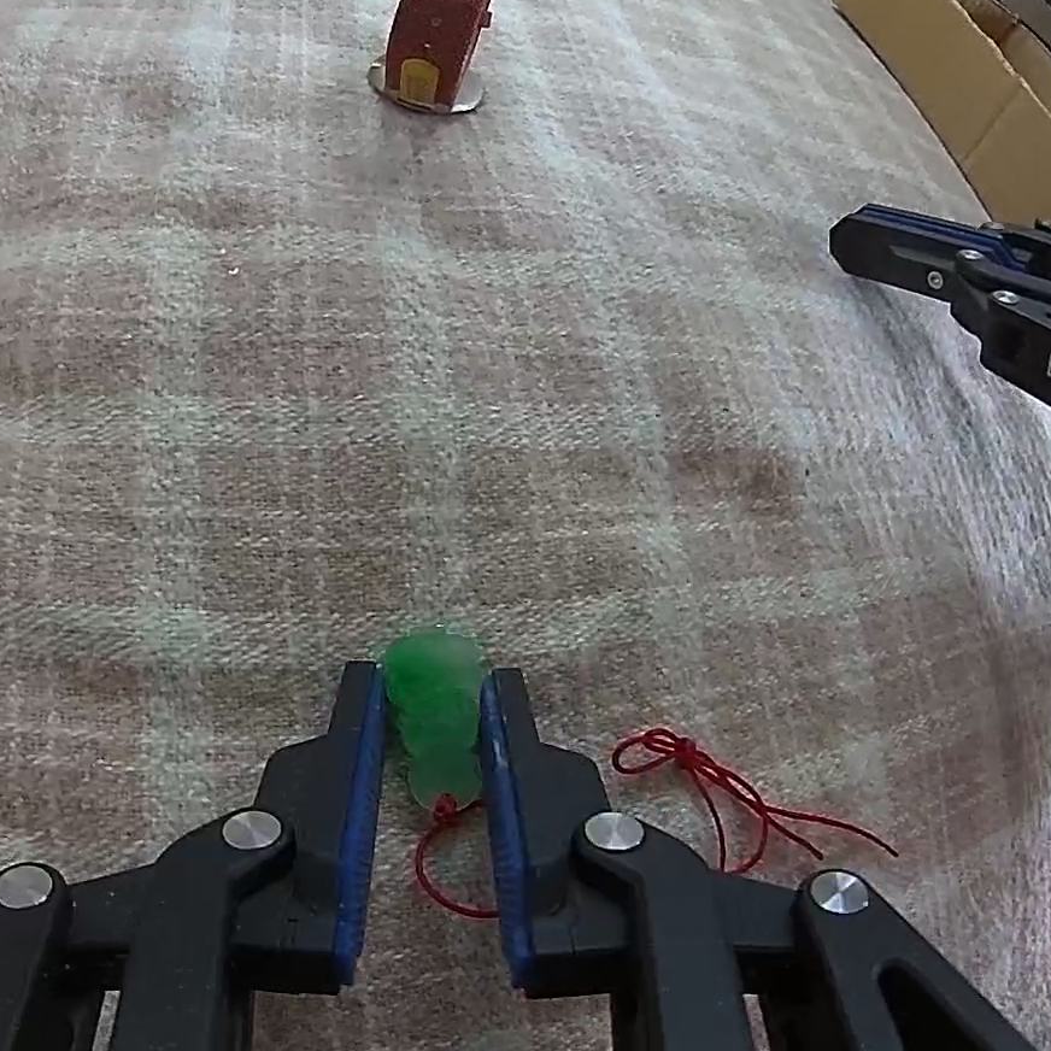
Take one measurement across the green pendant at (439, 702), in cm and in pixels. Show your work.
Real span ~ 2.9 cm
Edges: (429, 629), (454, 799)
Apparent span = sqrt((454 - 429)**2 + (799 - 629)**2) = 172 px
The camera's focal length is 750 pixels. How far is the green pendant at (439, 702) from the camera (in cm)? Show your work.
Depth = focal length * real span / apparent span = 750 * 2.9 / 172 = 12.6 cm
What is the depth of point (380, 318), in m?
0.147
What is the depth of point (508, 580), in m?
0.134
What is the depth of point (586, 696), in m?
0.129
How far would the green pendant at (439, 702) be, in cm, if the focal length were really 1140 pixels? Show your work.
Depth = focal length * real span / apparent span = 1140 * 2.9 / 172 = 19.2 cm
